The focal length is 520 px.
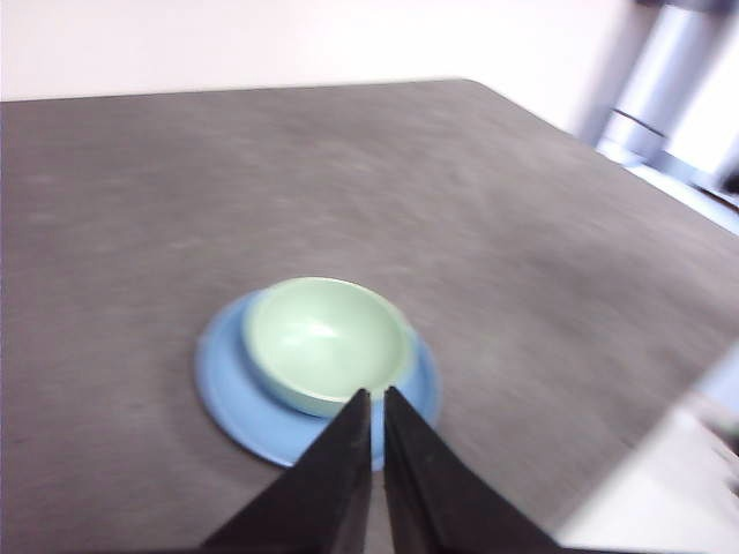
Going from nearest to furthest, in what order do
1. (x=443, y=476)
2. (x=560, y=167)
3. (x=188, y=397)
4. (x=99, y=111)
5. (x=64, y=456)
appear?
(x=443, y=476) < (x=64, y=456) < (x=188, y=397) < (x=99, y=111) < (x=560, y=167)

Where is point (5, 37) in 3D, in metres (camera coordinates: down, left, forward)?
(-0.298, 0.462, 0.645)

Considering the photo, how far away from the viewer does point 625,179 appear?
987mm

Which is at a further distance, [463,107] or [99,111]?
[463,107]

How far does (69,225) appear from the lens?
1.782 feet

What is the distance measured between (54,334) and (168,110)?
44.9 centimetres

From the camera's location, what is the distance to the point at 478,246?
2.283ft

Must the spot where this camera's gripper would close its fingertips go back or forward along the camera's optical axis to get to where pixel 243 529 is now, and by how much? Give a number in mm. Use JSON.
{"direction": "back", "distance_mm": 52}

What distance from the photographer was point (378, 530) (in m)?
0.375

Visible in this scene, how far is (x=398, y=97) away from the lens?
104.0cm

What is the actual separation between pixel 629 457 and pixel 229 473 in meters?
0.353

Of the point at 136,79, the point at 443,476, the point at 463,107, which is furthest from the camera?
the point at 463,107

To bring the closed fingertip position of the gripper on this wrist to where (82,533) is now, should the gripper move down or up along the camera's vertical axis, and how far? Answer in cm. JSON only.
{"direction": "down", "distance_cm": 13.2}

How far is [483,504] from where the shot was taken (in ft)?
0.247

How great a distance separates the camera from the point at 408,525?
0.088 m

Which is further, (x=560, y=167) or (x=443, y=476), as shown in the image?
(x=560, y=167)

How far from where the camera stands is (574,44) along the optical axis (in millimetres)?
1474

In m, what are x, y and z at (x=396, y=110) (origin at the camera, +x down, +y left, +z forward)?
(-0.315, -0.034, 0.985)

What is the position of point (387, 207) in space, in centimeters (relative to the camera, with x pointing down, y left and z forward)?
(-9.7, -1.3, 71.7)

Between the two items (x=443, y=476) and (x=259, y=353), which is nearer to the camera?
(x=443, y=476)

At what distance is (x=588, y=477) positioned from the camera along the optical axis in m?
0.454

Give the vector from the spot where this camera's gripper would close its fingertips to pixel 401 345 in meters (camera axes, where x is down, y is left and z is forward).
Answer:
(0.030, -0.019, 0.336)

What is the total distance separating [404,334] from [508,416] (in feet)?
0.415

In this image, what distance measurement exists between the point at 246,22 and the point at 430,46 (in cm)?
44.0

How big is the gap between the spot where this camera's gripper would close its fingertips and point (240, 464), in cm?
30.7

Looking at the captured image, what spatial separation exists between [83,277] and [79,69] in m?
0.390

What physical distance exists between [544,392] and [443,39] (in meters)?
0.880
